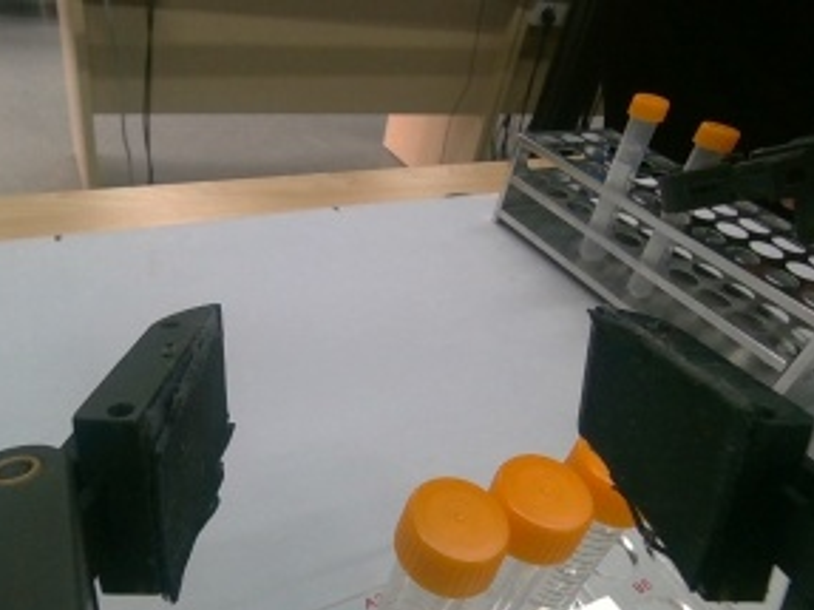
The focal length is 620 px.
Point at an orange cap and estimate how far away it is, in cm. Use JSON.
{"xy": [455, 531], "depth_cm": 11.5}
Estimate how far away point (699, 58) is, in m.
1.264
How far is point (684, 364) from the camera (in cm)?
8.0
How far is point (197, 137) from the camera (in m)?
2.289
